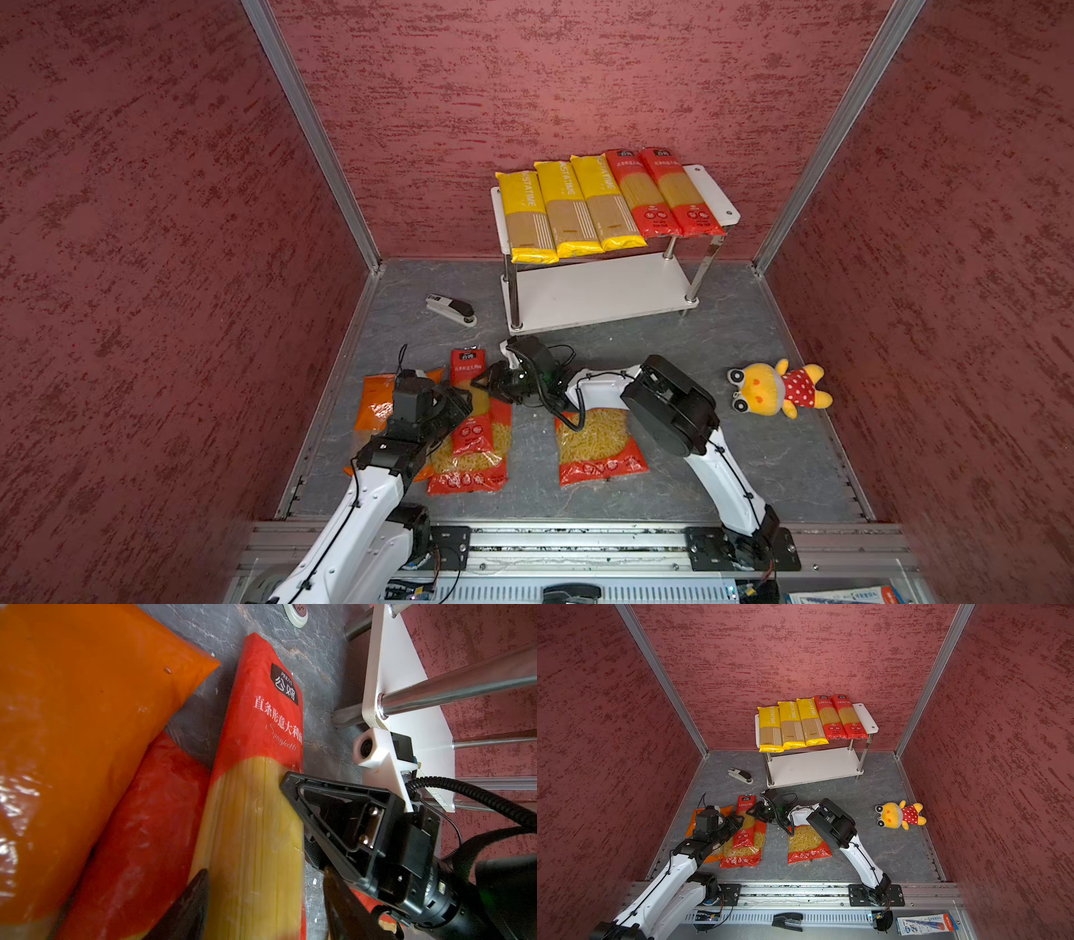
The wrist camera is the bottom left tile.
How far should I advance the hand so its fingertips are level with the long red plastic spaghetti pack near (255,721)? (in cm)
7.2 cm

